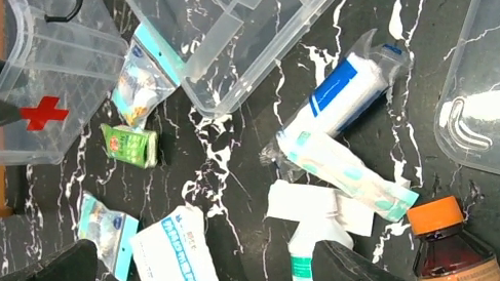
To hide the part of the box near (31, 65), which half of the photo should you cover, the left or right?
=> left
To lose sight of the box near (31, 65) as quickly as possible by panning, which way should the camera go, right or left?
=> right
